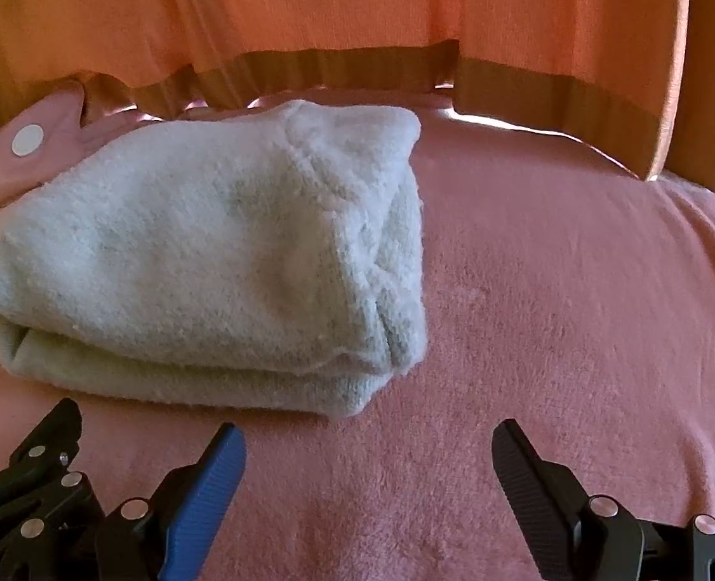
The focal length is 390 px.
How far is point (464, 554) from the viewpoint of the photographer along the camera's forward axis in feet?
0.39

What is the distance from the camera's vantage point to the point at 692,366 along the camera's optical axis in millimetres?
159

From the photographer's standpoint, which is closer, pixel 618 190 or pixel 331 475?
pixel 331 475

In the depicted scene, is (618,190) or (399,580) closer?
(399,580)

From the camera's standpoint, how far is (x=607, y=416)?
149mm

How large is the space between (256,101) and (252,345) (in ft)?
1.43

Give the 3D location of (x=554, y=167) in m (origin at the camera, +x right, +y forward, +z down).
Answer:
(0.177, 0.314, -0.115)

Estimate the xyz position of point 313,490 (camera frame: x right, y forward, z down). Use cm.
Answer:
(-1.8, 14.2, 7.9)

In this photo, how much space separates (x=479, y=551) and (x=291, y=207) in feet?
0.55

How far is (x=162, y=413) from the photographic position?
171 mm

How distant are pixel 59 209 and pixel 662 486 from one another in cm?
35.1

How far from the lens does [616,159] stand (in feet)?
1.06

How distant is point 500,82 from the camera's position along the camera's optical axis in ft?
1.19

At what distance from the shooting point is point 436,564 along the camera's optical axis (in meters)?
0.12

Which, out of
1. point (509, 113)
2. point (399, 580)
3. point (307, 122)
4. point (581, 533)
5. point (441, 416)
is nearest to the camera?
point (581, 533)

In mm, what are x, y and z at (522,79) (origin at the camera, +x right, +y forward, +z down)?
(174, 353, -232)

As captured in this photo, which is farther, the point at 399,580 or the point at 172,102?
the point at 172,102

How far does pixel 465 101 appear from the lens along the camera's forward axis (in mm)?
393

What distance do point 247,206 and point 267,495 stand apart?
135 millimetres

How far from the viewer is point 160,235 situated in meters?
0.18

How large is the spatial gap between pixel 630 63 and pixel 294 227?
357 mm

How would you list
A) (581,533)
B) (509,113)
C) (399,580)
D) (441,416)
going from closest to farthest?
(581,533) < (399,580) < (441,416) < (509,113)

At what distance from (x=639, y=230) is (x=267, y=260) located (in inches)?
10.41
